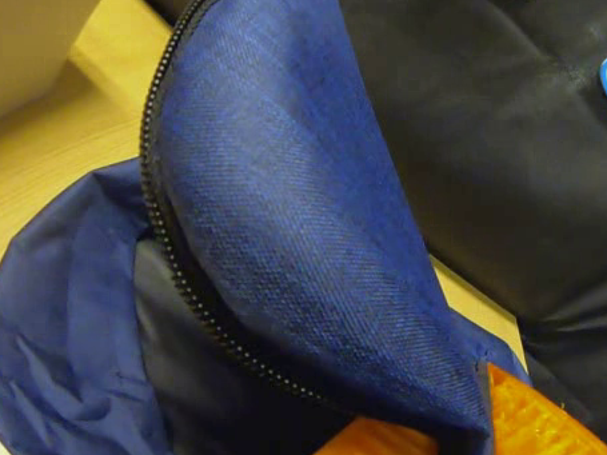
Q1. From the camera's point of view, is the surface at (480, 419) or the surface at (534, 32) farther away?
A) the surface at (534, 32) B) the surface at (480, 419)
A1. A

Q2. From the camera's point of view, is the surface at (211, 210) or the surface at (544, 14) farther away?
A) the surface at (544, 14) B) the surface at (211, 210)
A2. A

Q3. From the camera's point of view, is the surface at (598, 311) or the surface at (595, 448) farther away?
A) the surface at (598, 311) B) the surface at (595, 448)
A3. A

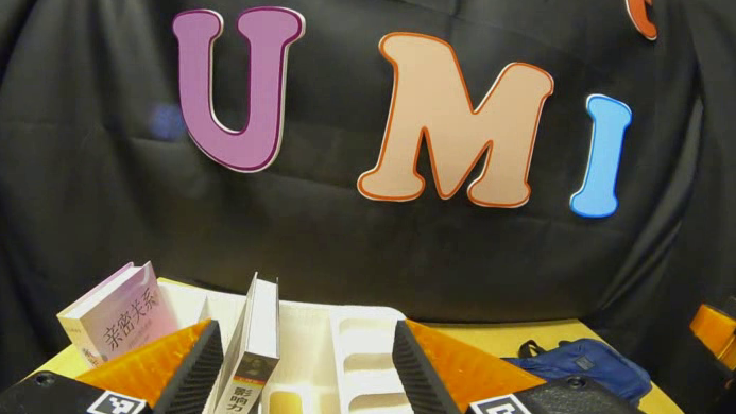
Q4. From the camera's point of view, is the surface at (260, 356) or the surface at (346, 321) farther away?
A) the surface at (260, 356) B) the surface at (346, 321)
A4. B

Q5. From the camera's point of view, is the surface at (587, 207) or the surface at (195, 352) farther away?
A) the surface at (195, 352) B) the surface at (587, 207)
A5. B

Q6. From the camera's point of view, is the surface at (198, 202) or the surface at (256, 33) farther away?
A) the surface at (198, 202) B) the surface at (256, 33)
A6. A

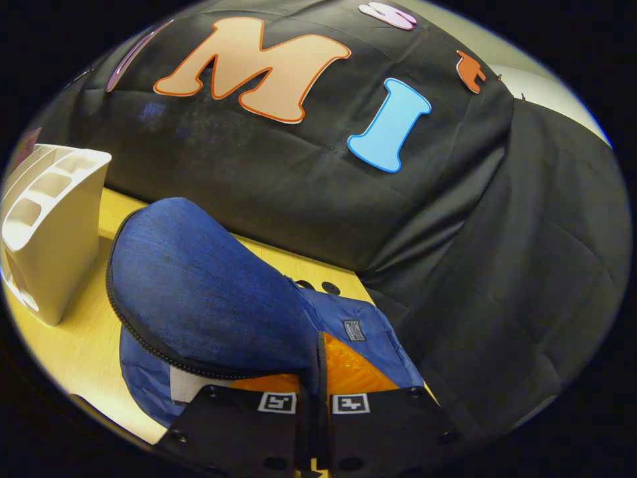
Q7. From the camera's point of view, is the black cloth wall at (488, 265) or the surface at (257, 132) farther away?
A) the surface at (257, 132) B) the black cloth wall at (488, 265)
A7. B

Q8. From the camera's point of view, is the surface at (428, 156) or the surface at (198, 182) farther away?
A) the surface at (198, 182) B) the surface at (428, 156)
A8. B

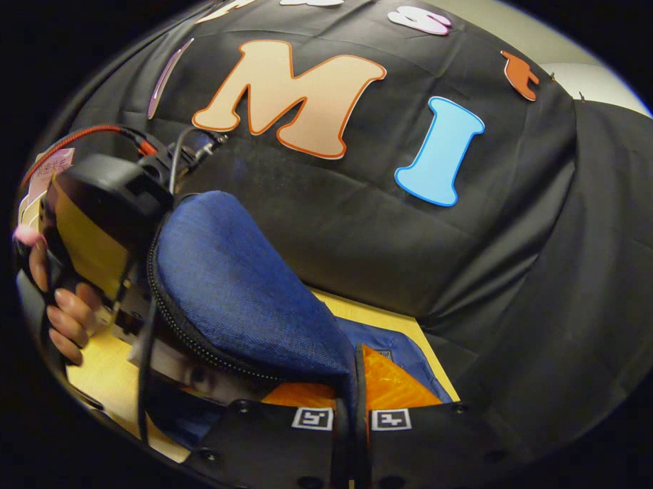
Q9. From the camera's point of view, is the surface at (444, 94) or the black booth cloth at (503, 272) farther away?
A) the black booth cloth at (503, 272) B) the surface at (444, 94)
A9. A

